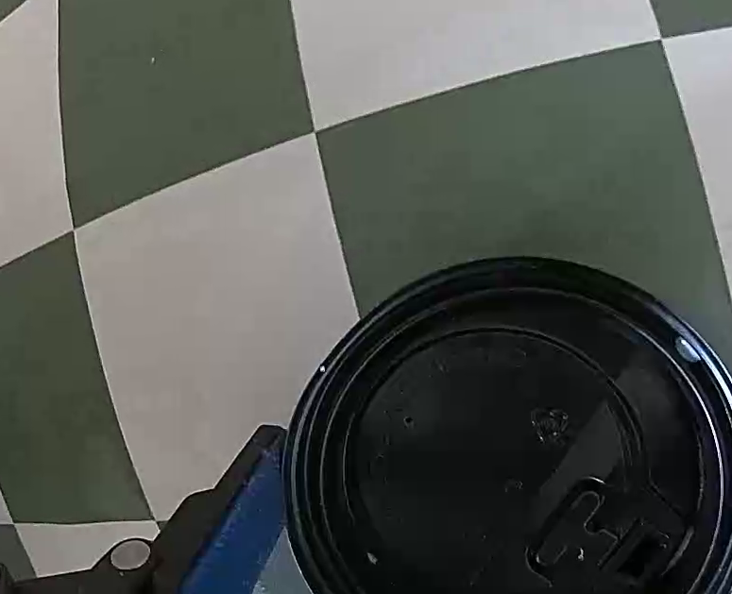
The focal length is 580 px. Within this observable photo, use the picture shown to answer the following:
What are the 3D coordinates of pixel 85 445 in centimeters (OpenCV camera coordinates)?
(-9.5, 4.8, 17.2)

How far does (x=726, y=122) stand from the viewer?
0.11m

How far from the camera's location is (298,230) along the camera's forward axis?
14.1cm

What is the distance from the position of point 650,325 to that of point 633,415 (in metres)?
0.02

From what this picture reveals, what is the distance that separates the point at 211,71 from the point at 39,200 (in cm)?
7.7

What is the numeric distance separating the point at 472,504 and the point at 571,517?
0.061 feet

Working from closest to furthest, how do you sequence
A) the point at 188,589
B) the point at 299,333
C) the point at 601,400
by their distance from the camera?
the point at 188,589 → the point at 601,400 → the point at 299,333

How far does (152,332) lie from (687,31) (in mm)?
160

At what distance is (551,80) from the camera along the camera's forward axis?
12.1 centimetres

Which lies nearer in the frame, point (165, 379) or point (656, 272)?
point (656, 272)

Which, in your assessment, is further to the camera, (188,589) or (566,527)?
(566,527)

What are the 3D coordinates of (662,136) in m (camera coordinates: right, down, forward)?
(0.065, -0.036, 0.114)

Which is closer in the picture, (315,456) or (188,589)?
(188,589)

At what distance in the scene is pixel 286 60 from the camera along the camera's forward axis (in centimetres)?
13.9

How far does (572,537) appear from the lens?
96 mm

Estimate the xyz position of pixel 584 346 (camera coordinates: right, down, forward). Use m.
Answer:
(0.039, 0.009, 0.098)

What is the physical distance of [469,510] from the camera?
103mm

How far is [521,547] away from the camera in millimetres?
99

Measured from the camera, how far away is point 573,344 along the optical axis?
0.10 m

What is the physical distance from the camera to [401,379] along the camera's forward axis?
0.11 meters

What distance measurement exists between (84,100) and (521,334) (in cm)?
15.0

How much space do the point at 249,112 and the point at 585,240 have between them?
8.9 centimetres

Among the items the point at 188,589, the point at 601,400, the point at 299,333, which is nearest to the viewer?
the point at 188,589
